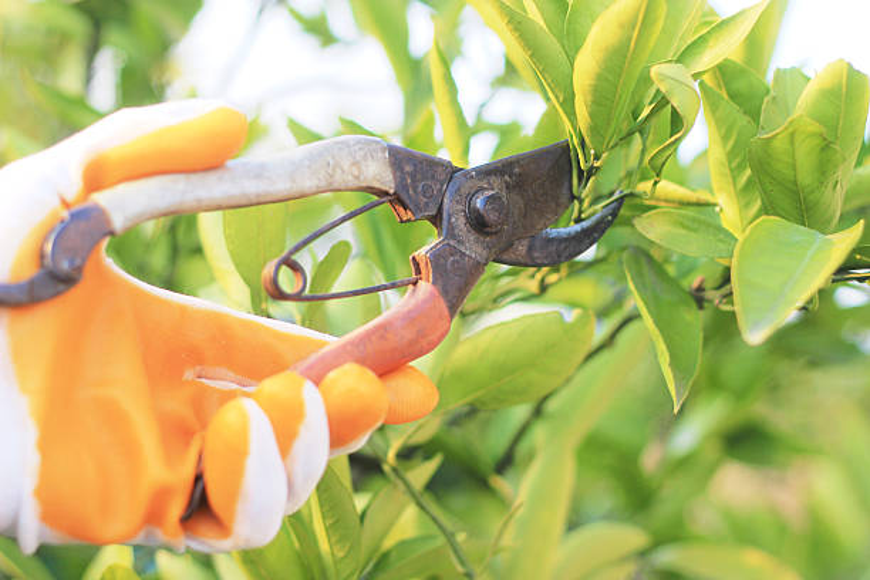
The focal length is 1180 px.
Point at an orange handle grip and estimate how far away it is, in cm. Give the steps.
Position in the image: (387, 336)
Endpoints: (303, 376), (447, 307)
Size in pixels = √((447 - 303)² + (376 - 307)²) = 160 px
True size ≈ 4.9 cm
Depth = focal length · true size / size in pixels = 1180 · 4.9 / 160 = 36.1 cm
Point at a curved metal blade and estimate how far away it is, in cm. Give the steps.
Position in the image: (560, 240)
Endpoints: (493, 260), (621, 208)
Size in pixels = √((621 - 493)² + (260 - 208)²) = 138 px
True size ≈ 4.8 cm
Depth = focal length · true size / size in pixels = 1180 · 4.8 / 138 = 41.0 cm
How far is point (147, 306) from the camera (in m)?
0.38
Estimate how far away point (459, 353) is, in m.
0.47
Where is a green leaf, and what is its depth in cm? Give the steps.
Position in the image: (667, 321)
Endpoints: (636, 248), (688, 391)
Size in pixels = √((688 - 636)² + (391 - 248)²) = 152 px
True size ≈ 5.1 cm
Depth = focal length · true size / size in pixels = 1180 · 5.1 / 152 = 39.6 cm
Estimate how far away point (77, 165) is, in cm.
33.8
